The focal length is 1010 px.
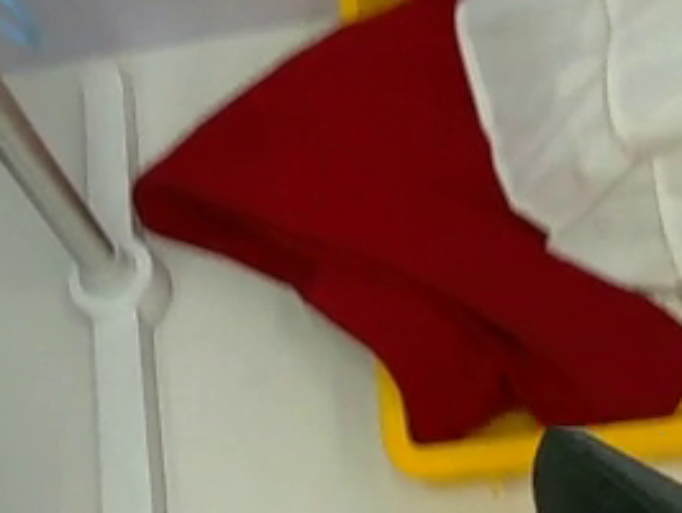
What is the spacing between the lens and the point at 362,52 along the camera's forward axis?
59.1 centimetres

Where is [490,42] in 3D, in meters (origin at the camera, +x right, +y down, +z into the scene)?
(0.081, -0.116, 0.564)

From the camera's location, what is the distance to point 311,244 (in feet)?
1.74

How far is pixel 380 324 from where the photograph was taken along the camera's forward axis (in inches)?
19.49

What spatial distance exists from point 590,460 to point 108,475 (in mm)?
434

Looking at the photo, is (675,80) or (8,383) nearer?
(675,80)

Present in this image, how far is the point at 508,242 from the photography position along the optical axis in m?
0.52

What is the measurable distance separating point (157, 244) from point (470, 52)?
22.5 centimetres

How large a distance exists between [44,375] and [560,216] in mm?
311

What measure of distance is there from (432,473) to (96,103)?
371 mm

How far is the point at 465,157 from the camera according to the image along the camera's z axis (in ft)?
1.80

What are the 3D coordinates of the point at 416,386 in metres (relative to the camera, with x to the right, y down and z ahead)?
(0.035, 0.062, 0.482)

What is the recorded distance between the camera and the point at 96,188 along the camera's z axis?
0.65 metres

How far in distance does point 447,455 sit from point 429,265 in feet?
0.32

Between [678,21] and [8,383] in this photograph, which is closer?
[678,21]

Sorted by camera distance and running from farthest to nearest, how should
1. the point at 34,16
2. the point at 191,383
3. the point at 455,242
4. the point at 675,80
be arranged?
the point at 34,16 → the point at 191,383 → the point at 455,242 → the point at 675,80

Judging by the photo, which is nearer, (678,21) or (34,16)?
(678,21)

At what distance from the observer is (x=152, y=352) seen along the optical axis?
584mm

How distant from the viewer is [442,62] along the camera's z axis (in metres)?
0.58

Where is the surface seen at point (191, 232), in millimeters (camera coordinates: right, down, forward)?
(-92, -14, 611)

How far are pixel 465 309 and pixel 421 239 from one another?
43 millimetres

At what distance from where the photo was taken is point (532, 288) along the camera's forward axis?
0.50m

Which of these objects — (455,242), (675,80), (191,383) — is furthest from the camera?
(191,383)
